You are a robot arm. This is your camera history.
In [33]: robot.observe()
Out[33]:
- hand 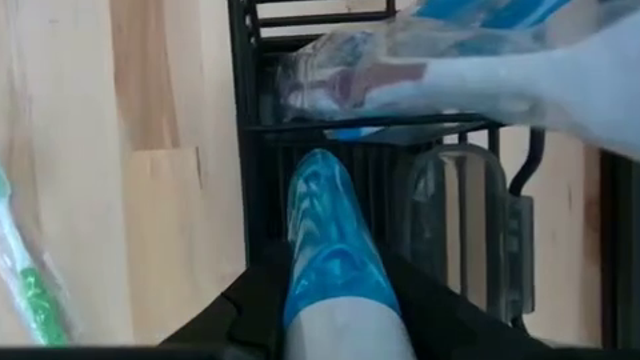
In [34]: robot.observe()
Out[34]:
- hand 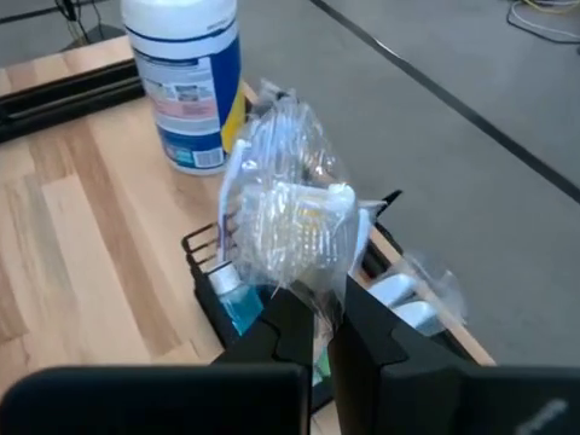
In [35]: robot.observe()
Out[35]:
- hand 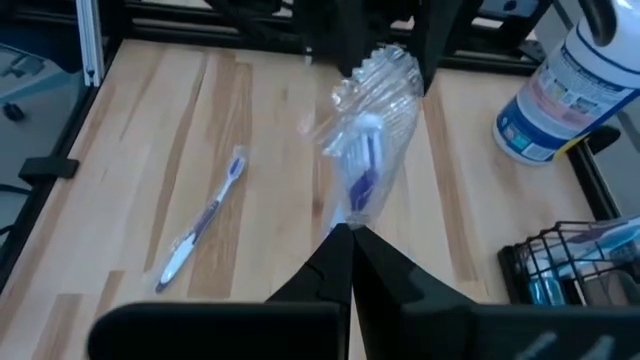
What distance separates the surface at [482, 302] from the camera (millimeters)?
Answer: Around 382 millimetres.
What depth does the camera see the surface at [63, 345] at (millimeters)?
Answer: The depth is 316 millimetres.
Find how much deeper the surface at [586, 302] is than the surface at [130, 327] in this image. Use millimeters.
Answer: By about 309 millimetres.
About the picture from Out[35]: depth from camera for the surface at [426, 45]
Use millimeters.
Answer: Looks like 139 millimetres.
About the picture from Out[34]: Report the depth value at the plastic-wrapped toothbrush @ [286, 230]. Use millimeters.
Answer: Looks like 92 millimetres.
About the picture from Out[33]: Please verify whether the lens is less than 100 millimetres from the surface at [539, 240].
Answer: No
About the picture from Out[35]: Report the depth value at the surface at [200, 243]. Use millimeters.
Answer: About 380 millimetres from the camera.
